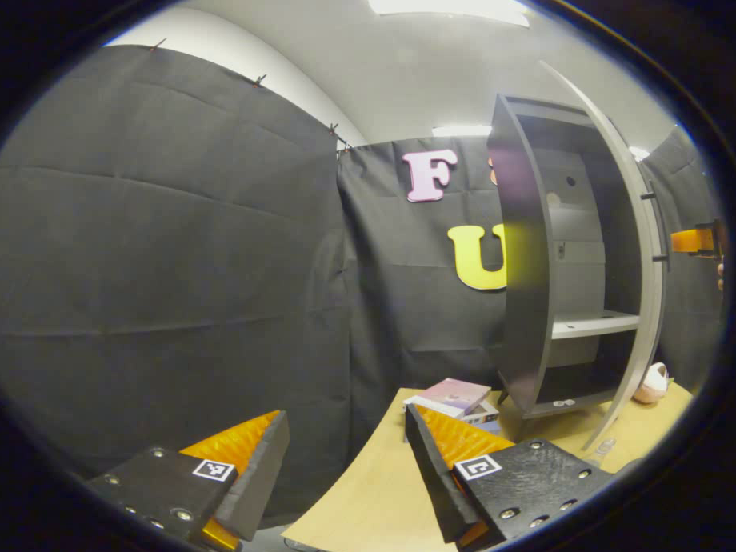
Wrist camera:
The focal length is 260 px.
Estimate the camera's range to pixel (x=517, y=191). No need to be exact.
I'd say 56 centimetres.
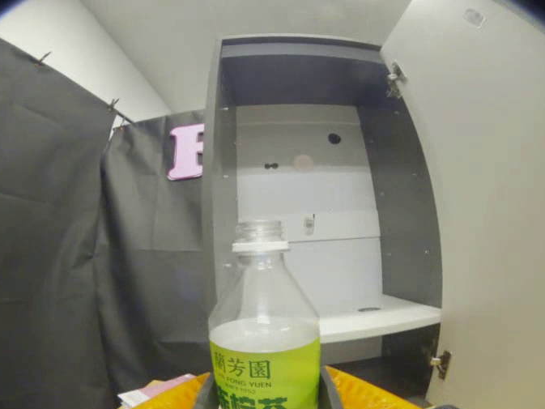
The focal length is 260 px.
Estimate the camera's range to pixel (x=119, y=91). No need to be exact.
I'd say 193 centimetres.
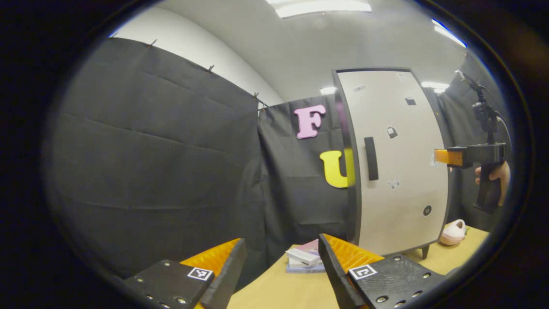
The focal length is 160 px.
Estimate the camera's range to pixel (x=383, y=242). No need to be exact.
I'd say 36 centimetres.
